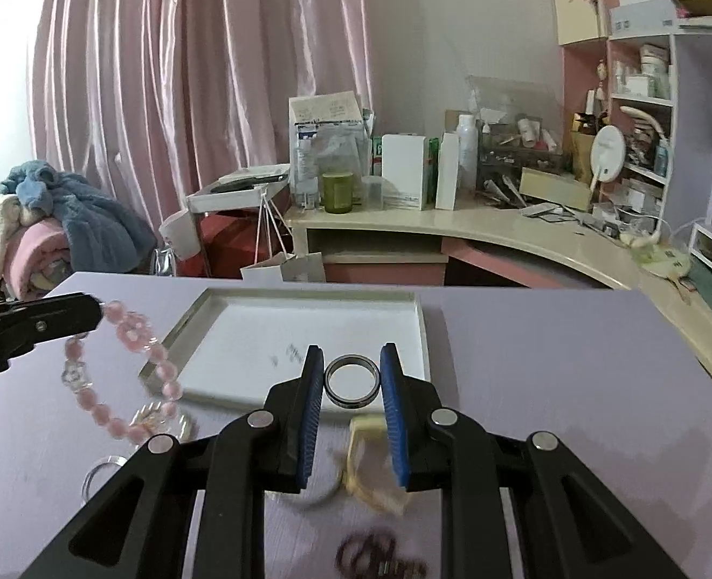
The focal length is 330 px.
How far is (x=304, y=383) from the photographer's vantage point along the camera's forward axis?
97 millimetres

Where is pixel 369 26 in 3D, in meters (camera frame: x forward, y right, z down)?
(0.765, 0.043, -0.784)

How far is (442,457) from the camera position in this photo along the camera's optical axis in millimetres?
71

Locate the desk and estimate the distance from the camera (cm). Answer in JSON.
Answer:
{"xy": [542, 353], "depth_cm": 34.2}

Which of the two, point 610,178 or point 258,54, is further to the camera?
point 258,54

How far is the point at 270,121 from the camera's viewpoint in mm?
968

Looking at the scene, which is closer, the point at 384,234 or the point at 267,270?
the point at 267,270

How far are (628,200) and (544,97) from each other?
46.9 cm

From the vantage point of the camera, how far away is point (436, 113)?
0.982m

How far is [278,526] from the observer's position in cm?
19.7

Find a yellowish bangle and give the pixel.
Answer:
(372, 461)

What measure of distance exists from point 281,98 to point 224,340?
90.5 cm

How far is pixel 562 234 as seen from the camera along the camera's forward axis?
0.686 metres

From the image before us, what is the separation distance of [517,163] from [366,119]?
1.585ft

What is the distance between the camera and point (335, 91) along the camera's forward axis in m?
0.965

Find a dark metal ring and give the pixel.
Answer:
(352, 383)

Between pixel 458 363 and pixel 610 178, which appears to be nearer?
pixel 458 363

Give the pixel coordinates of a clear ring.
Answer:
(103, 474)

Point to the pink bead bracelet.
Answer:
[124,380]

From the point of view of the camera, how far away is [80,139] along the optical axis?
3.126 ft

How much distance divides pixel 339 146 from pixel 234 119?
47.8 centimetres

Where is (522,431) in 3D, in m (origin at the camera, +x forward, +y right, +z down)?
(0.257, 0.151, 0.132)
